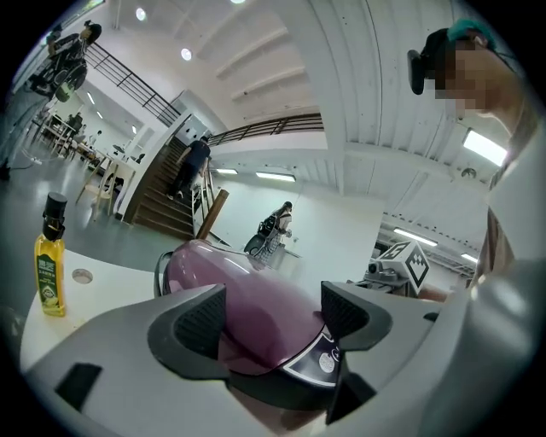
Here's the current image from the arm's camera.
The actual distance between the spot at (339,182) and the spot at (378,288) is close to 2.61m.
The actual distance between the spot at (335,276) and the spot at (251,224) is close to 2.46m.
The camera is separated from the spot at (178,206) by 2.56m.
Looking through the camera, the spot at (251,224) is about 3.58m away.
Looking through the camera, the spot at (378,288) is about 0.17m away.
